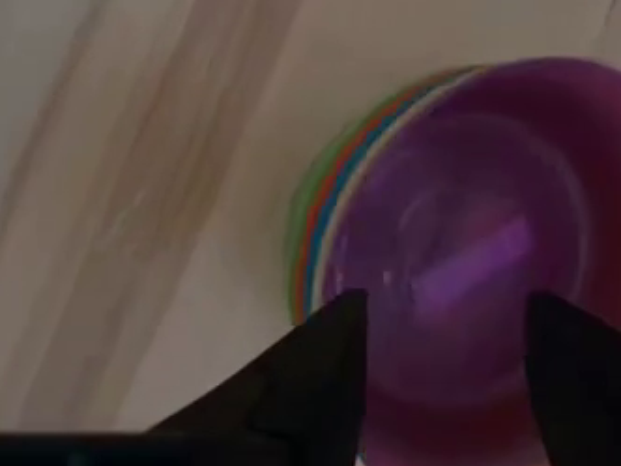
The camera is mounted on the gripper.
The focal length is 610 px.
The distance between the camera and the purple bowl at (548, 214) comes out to 7.2 inches.
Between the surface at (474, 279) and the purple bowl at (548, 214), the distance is 1.2 inches.
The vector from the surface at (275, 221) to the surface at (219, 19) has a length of 2.5 inches.
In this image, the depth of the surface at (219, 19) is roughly 7.1 inches.
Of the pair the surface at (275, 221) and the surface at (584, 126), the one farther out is the surface at (275, 221).
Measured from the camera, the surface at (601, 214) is 7.0 inches away.
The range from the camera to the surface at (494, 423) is 6.8 inches.
